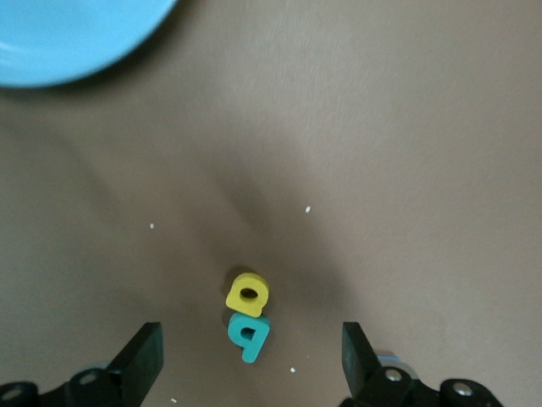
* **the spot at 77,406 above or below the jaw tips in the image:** below
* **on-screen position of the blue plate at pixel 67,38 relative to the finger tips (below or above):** above
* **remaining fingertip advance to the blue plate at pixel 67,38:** 1.7 centimetres
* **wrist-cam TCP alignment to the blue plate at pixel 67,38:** left: 9.7 centimetres / up: 14.9 centimetres
